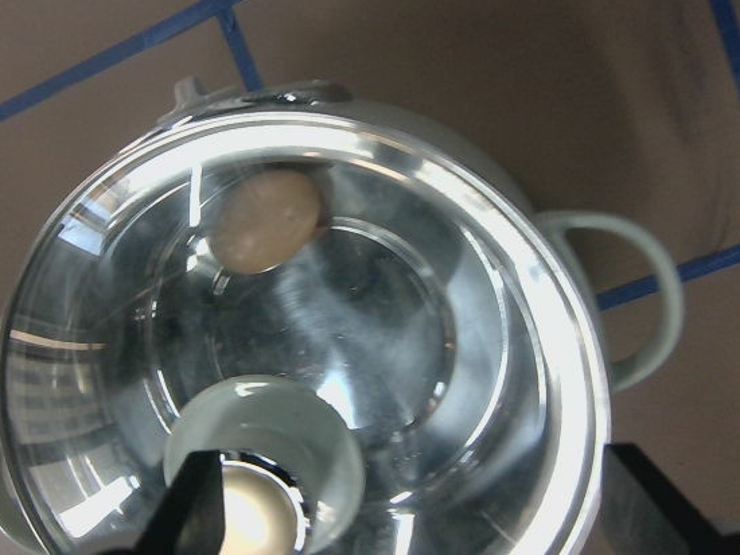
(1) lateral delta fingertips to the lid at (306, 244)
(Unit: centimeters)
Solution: left 4.1
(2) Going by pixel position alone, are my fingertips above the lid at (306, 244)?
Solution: no
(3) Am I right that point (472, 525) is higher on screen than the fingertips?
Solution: no
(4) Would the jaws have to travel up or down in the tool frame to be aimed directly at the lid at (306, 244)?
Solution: up
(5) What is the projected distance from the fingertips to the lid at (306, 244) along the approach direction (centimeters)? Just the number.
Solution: 16.3
